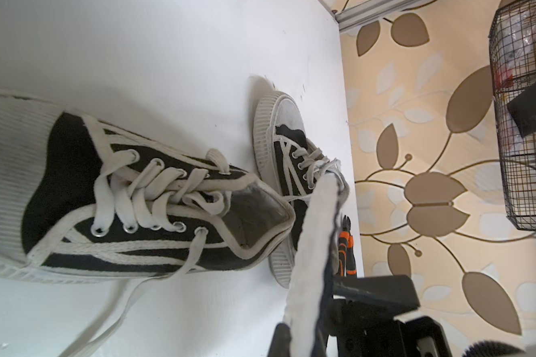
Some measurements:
Operator: Report the horizontal and vertical correction that brings the gripper in line with the crosswise shoe at column 46, row 196.
(A) 0.129 m right, 0.021 m up (B) 0.129 m left, 0.021 m up (C) 0.129 m left, 0.021 m down (D) 0.129 m right, 0.021 m down
Robot: (B)
Operator: How far does the hand have to reach forward to get level with the crosswise shoe at column 46, row 196?
(A) 0.028 m (B) 0.059 m (C) 0.006 m (D) 0.014 m
Robot: (B)
